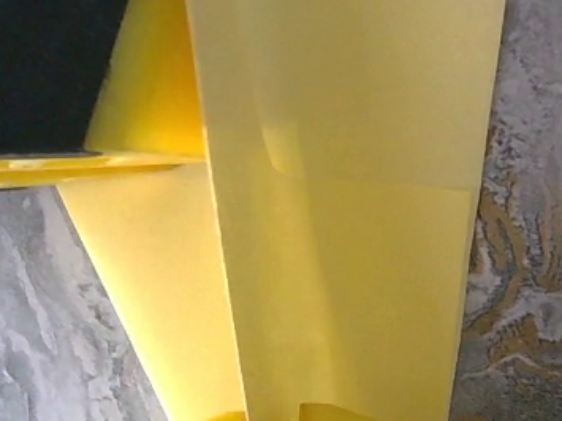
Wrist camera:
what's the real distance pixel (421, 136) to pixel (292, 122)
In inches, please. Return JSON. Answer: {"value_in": 0.9}
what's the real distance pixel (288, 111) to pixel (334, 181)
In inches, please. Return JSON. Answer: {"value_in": 0.6}
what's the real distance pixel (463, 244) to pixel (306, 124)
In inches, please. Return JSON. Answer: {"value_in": 1.4}
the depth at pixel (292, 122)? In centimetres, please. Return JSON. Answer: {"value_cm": 11.2}
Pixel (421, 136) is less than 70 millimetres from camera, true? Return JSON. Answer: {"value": false}
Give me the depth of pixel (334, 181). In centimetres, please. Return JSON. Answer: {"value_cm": 10.9}
